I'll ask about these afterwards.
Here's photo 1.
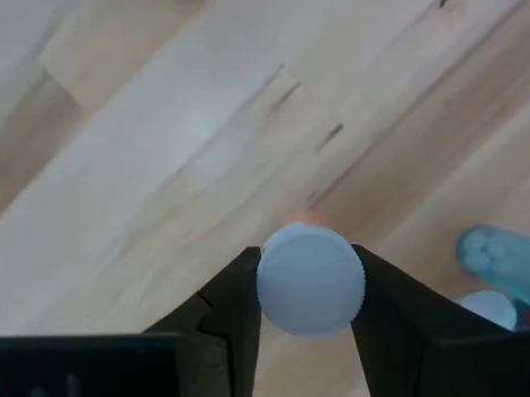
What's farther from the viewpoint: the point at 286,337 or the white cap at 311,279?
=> The point at 286,337
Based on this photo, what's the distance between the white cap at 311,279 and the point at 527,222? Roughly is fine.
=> About 0.13 metres
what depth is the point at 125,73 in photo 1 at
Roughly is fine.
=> About 0.16 metres
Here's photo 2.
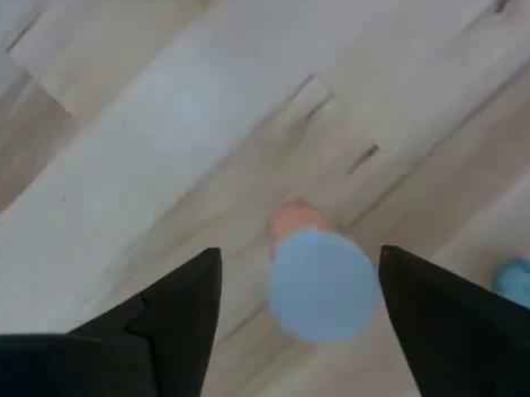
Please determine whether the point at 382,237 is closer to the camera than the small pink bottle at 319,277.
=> No
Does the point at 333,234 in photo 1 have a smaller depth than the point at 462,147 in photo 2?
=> Yes
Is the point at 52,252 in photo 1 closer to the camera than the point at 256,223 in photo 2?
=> No
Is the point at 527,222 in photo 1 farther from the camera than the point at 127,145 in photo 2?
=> Yes
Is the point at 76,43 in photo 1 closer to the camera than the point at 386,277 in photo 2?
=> No
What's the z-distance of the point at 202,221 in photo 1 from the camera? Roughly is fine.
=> About 0.17 metres
